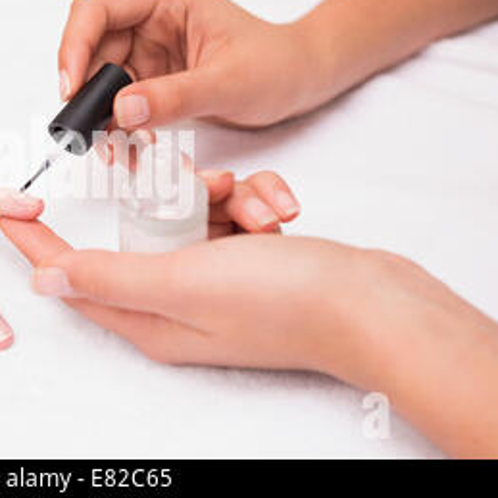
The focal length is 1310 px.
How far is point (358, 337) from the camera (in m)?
0.497
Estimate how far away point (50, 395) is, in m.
0.521
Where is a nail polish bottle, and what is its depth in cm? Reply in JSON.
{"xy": [162, 202], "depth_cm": 52.8}
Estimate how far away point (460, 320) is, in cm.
49.7
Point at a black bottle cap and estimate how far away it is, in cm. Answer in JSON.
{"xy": [89, 108], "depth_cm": 57.1}
